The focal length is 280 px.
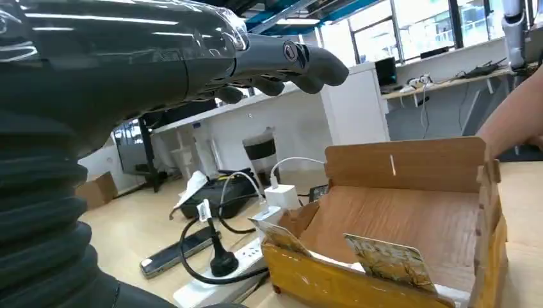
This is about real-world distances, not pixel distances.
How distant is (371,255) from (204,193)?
0.600m

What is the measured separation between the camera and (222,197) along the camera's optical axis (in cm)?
66.2

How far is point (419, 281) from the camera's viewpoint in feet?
0.590

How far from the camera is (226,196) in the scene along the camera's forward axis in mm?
675

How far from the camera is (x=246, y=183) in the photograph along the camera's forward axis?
2.278ft

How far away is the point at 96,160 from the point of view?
4.552 ft

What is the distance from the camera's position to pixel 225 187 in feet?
2.301

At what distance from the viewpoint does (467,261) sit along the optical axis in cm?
23.6

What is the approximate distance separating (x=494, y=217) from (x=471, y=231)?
28 mm

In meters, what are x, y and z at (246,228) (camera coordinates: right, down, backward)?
(-0.060, 0.148, -0.561)

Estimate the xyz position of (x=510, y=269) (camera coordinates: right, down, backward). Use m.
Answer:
(0.236, 0.115, -0.274)

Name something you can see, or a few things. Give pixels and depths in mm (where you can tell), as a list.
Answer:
- yellow-patterned card (390,260): 183 mm
- box (410,212)

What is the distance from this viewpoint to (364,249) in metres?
0.194
